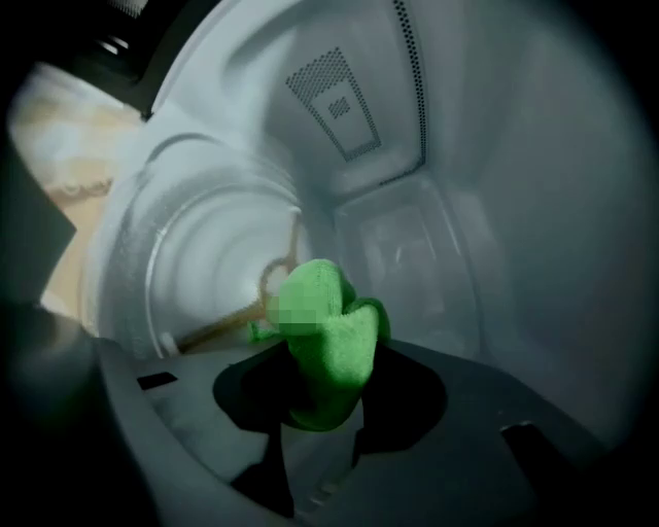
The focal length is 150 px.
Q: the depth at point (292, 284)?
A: Around 9.4 cm.
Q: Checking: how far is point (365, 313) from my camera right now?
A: Around 7.6 cm.
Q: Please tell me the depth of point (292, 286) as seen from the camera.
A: Around 9.4 cm.
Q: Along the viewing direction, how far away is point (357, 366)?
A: Around 6.9 cm.
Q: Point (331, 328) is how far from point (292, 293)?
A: Around 3.3 cm.
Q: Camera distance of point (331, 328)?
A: Around 6.8 cm.
